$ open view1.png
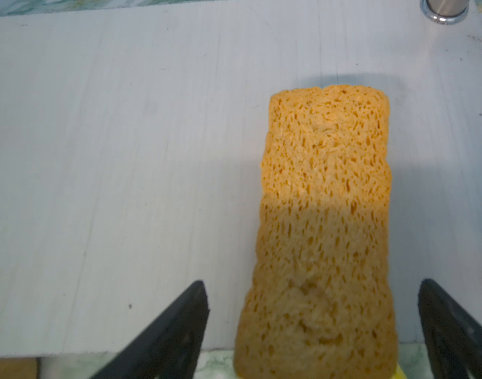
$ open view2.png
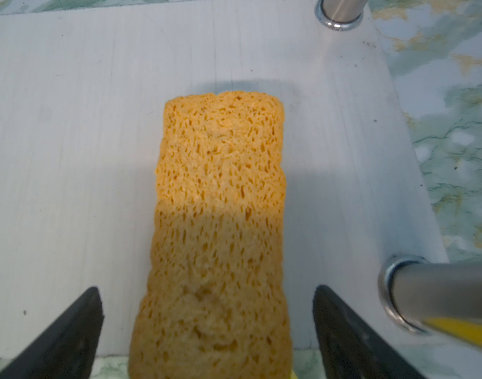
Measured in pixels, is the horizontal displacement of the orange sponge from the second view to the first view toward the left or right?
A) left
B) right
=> B
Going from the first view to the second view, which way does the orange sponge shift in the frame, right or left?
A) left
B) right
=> A
